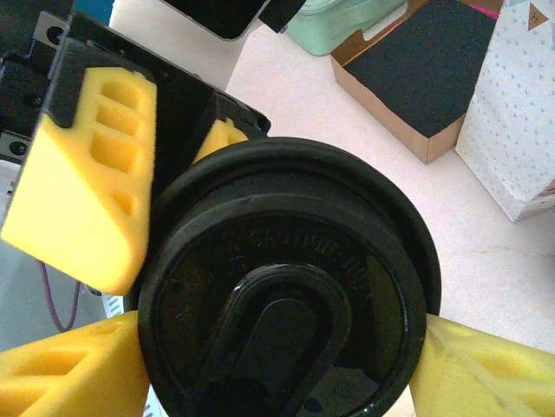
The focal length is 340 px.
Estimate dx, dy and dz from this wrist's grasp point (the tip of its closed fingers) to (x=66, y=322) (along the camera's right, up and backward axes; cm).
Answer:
(-33.6, -14.9, -44.5)

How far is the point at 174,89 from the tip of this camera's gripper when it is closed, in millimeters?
94

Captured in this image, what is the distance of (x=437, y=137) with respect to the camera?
0.390 meters

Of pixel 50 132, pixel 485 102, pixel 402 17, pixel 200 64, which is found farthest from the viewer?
pixel 402 17

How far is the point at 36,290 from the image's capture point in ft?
1.842

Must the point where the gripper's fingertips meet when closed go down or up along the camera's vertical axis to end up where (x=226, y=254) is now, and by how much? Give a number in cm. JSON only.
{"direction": "up", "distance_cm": 2.3}

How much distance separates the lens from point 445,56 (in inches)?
18.19

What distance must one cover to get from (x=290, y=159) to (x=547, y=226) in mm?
404

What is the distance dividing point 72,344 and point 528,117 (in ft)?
1.073

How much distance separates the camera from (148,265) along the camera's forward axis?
89 mm

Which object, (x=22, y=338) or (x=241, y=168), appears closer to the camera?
(x=241, y=168)

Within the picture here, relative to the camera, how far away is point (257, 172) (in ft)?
0.280

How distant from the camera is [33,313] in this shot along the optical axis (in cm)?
54.4

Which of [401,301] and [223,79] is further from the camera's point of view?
[223,79]

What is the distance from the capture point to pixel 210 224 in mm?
74

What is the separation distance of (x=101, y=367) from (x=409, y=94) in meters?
0.490

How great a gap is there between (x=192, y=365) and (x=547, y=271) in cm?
40.3

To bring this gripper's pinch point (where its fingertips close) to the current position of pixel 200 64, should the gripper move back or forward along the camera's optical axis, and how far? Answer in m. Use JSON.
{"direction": "forward", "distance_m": 0.038}

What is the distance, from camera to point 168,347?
0.084m

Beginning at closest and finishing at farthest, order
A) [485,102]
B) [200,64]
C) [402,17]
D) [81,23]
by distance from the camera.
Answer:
1. [81,23]
2. [200,64]
3. [485,102]
4. [402,17]

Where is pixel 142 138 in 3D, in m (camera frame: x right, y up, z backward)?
(-0.035, 0.018, -0.089)

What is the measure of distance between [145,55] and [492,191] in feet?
1.313

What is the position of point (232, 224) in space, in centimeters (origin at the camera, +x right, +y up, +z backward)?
(-0.9, -0.4, -7.5)

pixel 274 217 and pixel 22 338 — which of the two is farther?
pixel 22 338

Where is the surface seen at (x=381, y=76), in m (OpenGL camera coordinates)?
(0.153, 0.189, -0.488)

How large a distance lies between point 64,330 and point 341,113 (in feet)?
1.772

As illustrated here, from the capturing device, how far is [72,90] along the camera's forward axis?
0.083m
